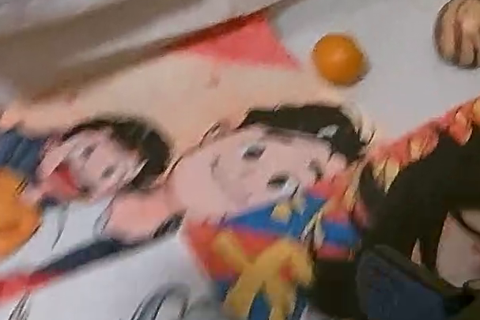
Q1. What's the range from the camera to the cartoon-printed cloth located at column 154, row 221? Roughly is fine.
A1. 297 millimetres

Q2. What's the grasp width for the small orange fruit located at column 338, row 57? Roughly is fine.
A2. 37 millimetres

Q3. Q: distance between the cartoon-printed cloth located at column 154, row 221 and the small orange fruit located at column 338, row 57? Roughly is fine.
A3. 157 millimetres

